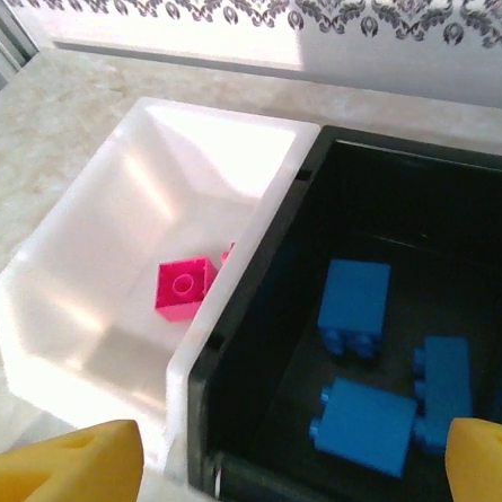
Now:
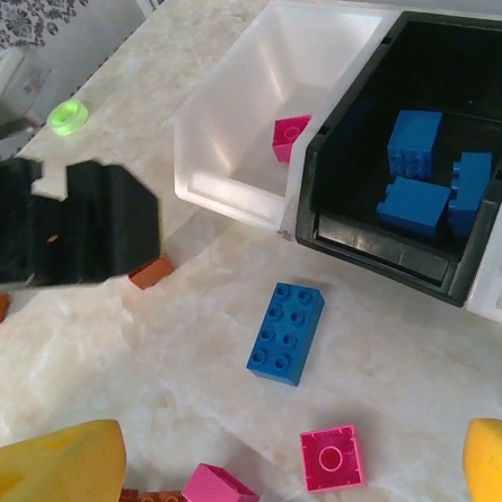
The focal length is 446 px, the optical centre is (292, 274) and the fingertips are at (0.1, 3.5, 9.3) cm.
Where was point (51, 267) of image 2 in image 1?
out of view
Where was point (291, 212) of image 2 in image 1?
[178, 455]
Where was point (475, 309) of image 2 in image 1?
out of view
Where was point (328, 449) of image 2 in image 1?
out of view
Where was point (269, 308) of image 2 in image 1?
out of view
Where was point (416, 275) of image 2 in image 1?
out of view
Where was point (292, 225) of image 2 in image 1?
[182, 471]
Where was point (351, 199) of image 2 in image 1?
[269, 396]
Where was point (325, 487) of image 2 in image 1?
out of view
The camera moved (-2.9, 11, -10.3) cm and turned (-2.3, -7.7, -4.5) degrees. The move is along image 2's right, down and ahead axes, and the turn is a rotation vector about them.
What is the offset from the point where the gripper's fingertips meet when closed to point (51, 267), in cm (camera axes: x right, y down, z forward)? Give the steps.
Same point in image 1: out of view, so can't triangulate
Depth by eye ≈ 20.8 cm
Right of the camera ≈ -11.4 cm
Down from the camera ≈ -0.3 cm
Offset = (right, down, depth) - fingertips = (-11.4, -0.3, 20.8) - (0.1, 3.5, 9.3) = (-11.5, -3.8, 11.5) cm
Between the fingers? no
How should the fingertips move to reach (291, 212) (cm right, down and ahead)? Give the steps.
Same point in image 1: (178, 455)
Lens distortion: small
Without the rotation = (178, 455) rotated by (2.3, 7.7, 4.5) degrees = (229, 423)
Disparity in y = 423 - 212 = 211 px
Pixels from centre = 423 - 274 = 149 px
Depth = (focal length × move down - pixels from centre × move ahead) / disparity = (446 × 11 - 149 × (-10.3)) / 211 = (4906 - (-1534.7)) / 211 = 6440.7 / 211 = 30.5 cm
Right of the camera = (x - centre x) × depth / focal length = (291 - 292) × 30.5 / 446 = -0.1 cm
Down from the camera = (y - centre y) × depth / focal length = (212 - 274) × 30.5 / 446 = -4.2 cm
Offset = (right, down, depth) - fingertips = (-0.1, -4.2, 30.5) - (0.1, 3.5, 9.3) = (-0.2, -7.7, 21.2) cm
Between the fingers? no
